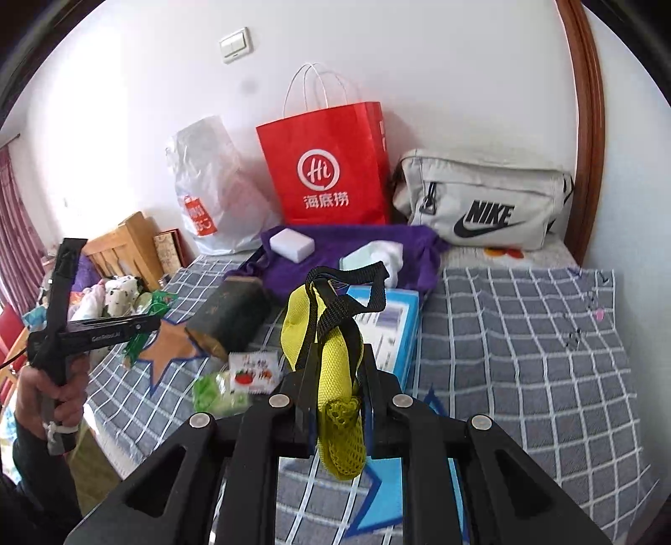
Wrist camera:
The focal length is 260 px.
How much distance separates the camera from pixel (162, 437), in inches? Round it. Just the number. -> 9
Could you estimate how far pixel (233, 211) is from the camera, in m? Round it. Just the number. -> 0.50
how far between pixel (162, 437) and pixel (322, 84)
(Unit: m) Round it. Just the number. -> 0.70
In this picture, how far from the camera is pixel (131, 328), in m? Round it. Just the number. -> 0.19
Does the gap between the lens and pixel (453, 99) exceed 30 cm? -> Yep
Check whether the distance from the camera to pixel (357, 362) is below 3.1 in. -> Nope
